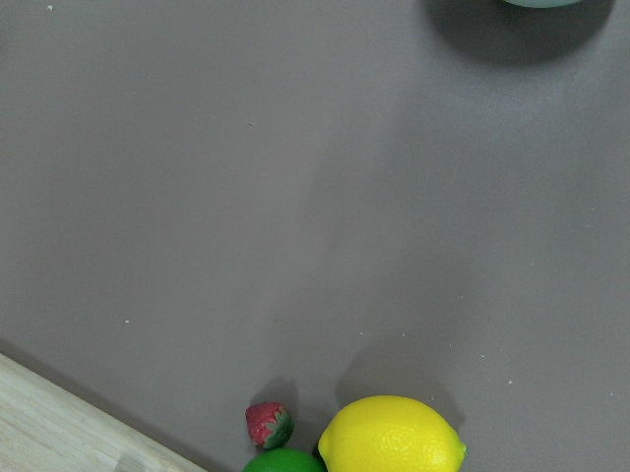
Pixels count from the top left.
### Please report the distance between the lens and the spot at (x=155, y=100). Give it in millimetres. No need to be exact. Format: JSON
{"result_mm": 384}

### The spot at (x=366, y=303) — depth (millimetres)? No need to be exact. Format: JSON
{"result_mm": 338}

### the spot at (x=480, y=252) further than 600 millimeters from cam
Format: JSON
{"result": false}

